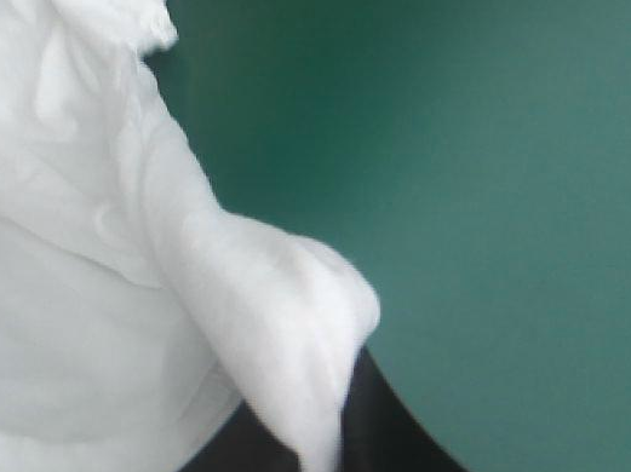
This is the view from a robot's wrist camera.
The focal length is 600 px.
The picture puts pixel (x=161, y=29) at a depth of forty-five centimetres.
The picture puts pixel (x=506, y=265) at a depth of forty centimetres.
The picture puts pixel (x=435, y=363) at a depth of thirty-eight centimetres.
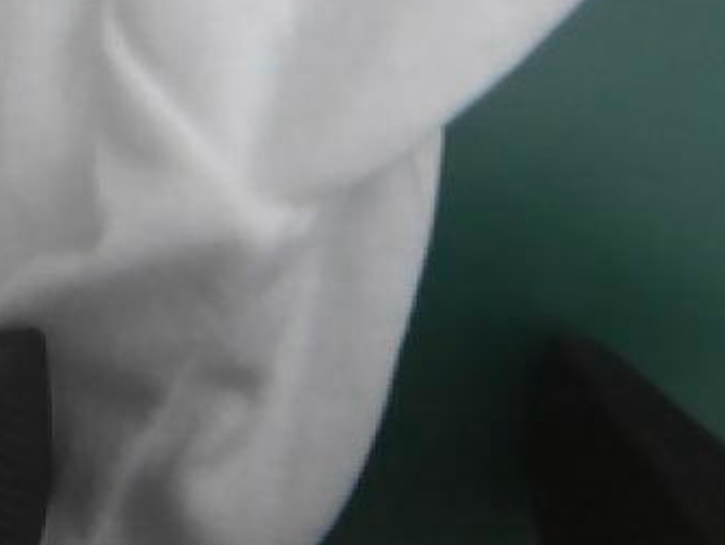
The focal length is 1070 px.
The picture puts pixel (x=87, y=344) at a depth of twelve centimetres.
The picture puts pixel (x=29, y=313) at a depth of twelve centimetres.
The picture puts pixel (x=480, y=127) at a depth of twelve centimetres.
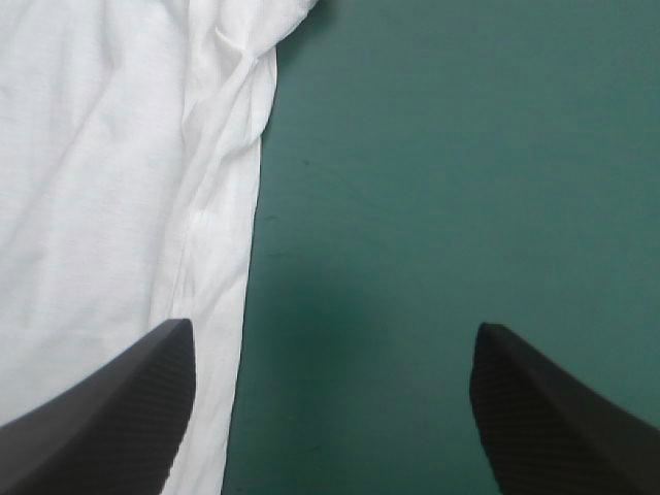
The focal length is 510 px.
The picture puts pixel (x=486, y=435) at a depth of eleven centimetres.
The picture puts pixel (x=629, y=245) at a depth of thirty centimetres.
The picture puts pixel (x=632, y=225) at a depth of thirty centimetres.
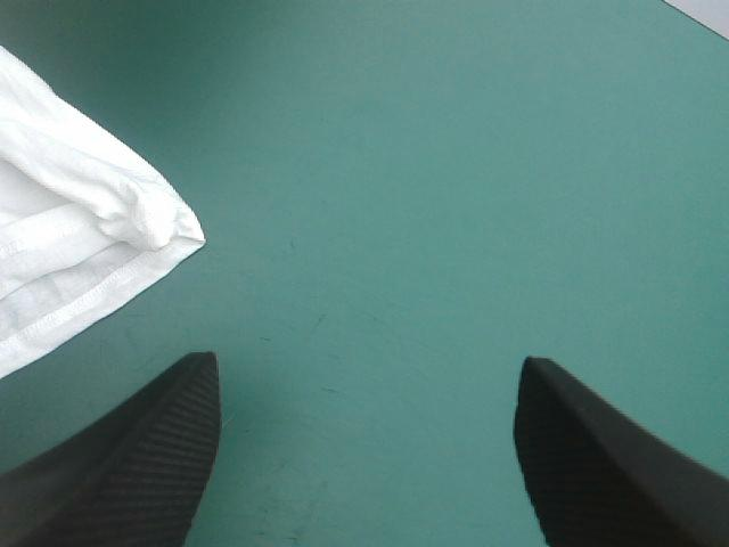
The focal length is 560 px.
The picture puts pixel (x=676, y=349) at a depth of forty-four centimetres.
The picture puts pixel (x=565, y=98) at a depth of forty-seven centimetres.
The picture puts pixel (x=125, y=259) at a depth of thirty-five centimetres.
